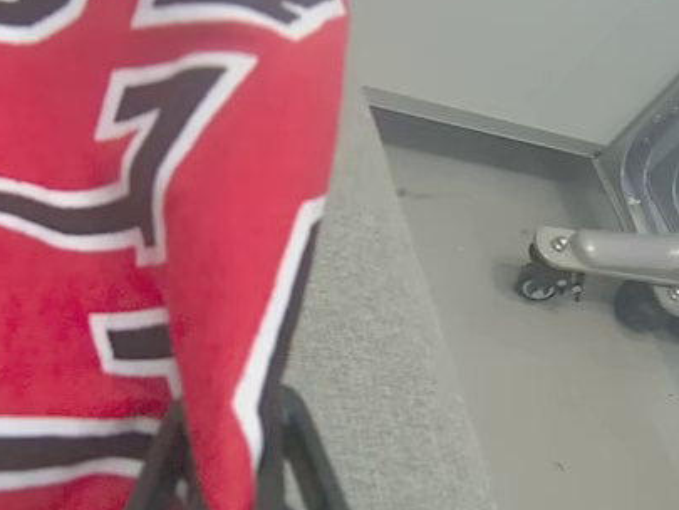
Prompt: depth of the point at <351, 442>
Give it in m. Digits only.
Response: 0.180

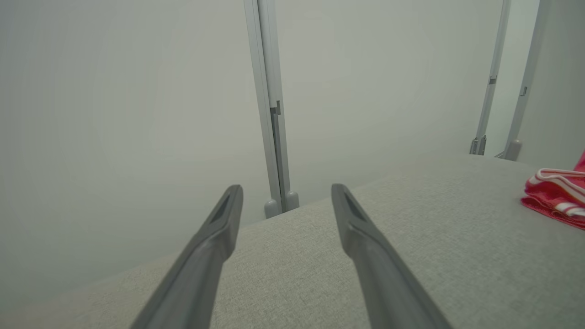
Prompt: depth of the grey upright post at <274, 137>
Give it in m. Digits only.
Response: 0.591

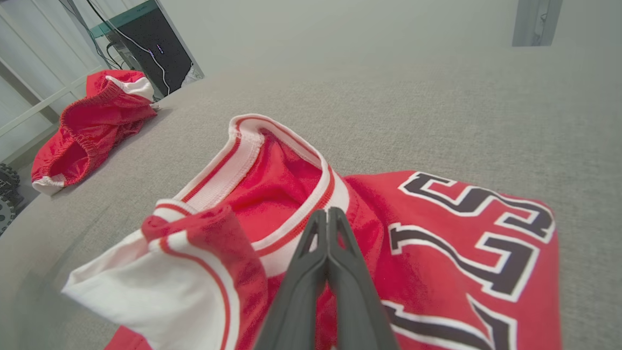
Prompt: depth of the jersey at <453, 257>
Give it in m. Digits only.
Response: 0.095

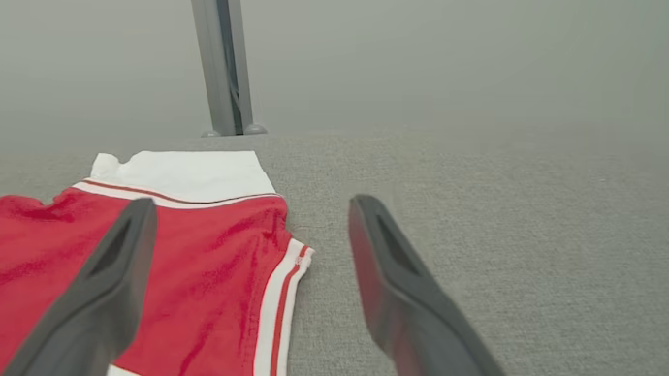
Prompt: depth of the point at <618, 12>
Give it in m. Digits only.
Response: 0.716

